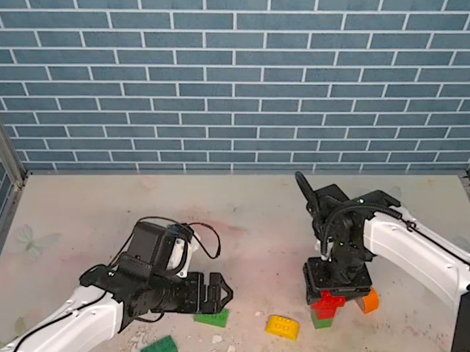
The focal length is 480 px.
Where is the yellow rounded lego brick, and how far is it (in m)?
(277, 324), 0.950 m
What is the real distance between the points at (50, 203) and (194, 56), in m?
0.504
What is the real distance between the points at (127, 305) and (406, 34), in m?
0.775
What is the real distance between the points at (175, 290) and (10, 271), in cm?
51.1
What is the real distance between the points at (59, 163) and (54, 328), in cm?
81.7
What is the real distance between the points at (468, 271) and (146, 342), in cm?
61.6
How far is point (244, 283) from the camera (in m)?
1.032
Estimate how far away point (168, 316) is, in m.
0.749
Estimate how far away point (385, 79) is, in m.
1.066
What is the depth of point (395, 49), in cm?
100.8
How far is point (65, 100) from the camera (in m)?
1.104
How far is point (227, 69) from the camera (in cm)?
104.1
